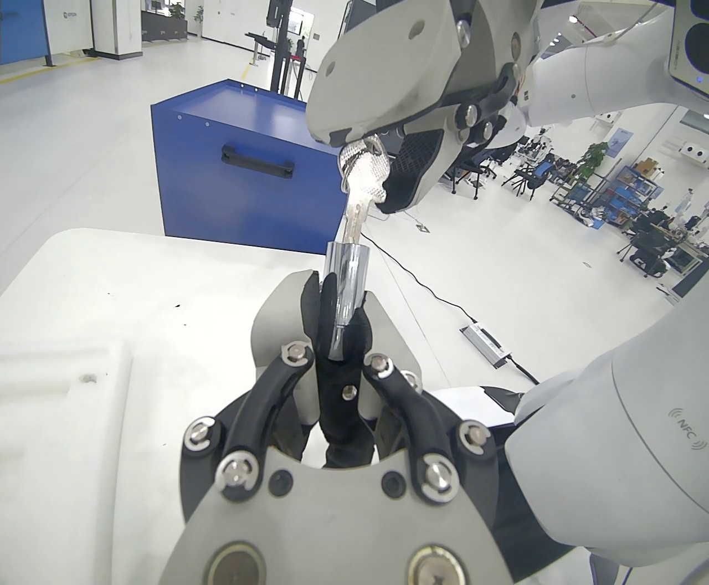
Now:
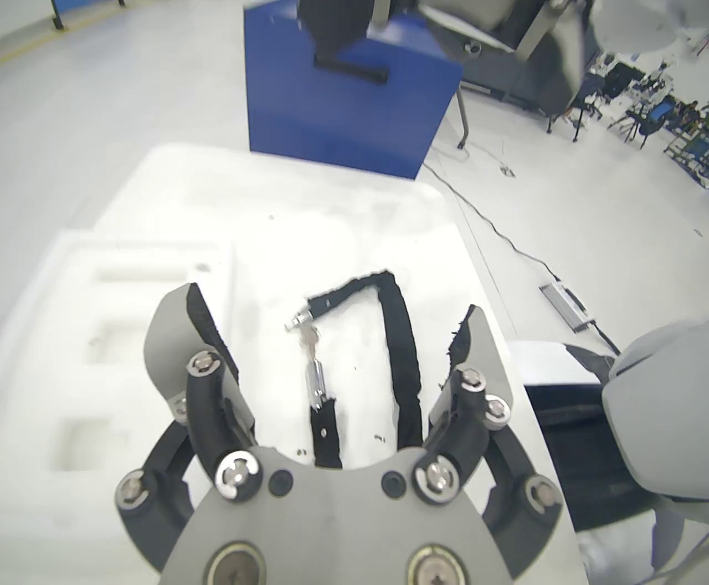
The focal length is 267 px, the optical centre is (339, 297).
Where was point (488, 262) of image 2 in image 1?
[414, 311]
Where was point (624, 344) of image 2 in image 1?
[539, 372]
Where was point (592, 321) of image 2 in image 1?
[508, 356]
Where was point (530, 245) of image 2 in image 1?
[448, 291]
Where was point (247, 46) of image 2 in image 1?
[156, 140]
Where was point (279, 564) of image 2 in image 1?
on the gripper
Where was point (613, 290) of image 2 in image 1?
[522, 324]
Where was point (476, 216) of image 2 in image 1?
[400, 268]
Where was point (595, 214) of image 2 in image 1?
[498, 259]
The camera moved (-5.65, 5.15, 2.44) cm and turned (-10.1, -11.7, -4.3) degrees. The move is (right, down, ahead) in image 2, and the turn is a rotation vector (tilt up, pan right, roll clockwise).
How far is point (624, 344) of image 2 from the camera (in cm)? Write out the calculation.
In image 1: (539, 372)
Lens distortion: too large to triangulate
Depth by eye ≈ 137.8 cm
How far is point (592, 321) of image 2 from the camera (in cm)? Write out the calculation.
In image 1: (508, 356)
Lens distortion: too large to triangulate
Depth by eye ≈ 128.8 cm
